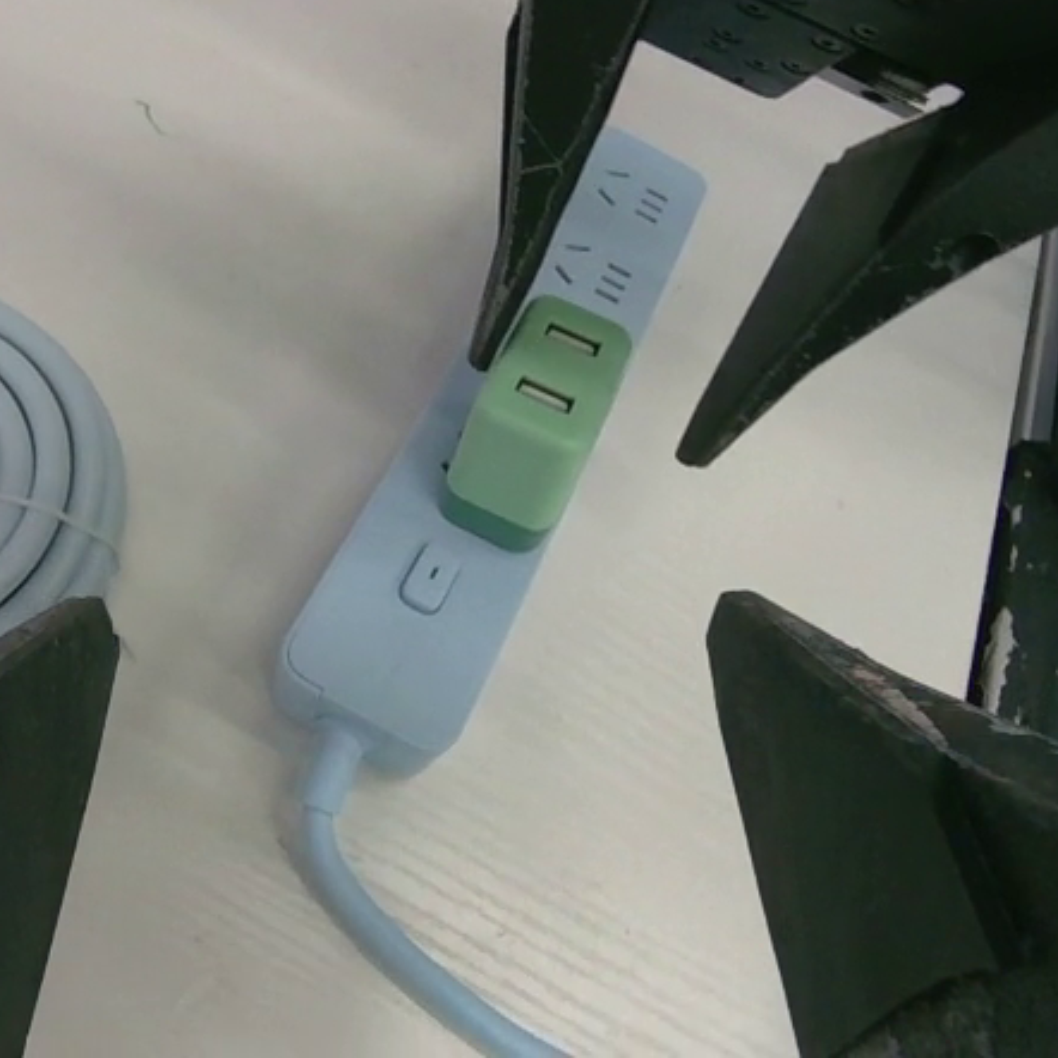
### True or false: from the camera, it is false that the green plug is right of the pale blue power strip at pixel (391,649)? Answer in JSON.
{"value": "false"}

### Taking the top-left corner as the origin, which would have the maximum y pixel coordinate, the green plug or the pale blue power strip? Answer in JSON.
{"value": "the pale blue power strip"}

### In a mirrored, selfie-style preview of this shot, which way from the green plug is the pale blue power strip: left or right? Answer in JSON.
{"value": "right"}

